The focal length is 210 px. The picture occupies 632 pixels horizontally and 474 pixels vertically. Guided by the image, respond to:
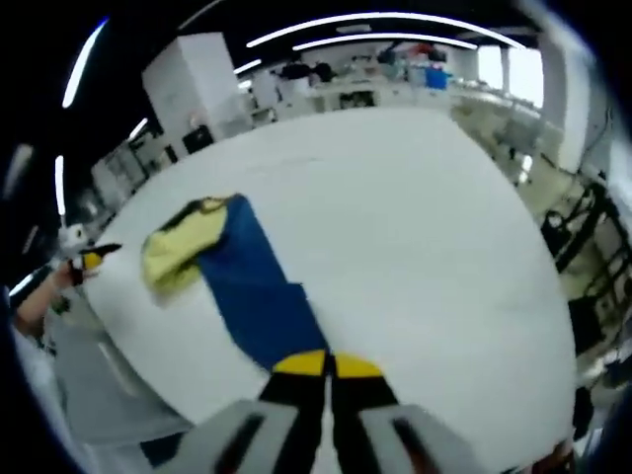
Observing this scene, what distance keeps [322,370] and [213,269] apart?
268 mm

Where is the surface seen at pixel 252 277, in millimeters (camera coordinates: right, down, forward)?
(-100, 31, 270)

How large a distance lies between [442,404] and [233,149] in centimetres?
107.1

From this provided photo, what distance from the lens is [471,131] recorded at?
76.31 inches

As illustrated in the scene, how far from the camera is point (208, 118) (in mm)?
1989

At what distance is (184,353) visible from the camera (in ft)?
0.705

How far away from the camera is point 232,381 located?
0.603 feet

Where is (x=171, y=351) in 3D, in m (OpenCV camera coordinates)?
(-0.226, 0.141, 0.219)

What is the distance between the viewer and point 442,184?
1.062 ft

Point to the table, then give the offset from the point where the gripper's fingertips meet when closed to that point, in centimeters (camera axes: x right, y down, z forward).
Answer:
(425, 227), offset (13.0, -9.4, 14.0)

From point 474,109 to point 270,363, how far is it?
10.263ft

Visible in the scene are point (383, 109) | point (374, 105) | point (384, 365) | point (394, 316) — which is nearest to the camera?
point (384, 365)

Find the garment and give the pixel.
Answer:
(247,287)

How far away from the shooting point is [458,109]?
70.57 inches

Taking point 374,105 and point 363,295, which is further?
point 374,105

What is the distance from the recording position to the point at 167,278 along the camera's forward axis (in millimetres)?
285

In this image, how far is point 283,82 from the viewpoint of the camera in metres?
1.733

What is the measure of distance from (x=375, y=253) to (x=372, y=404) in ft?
0.687

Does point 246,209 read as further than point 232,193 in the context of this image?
No
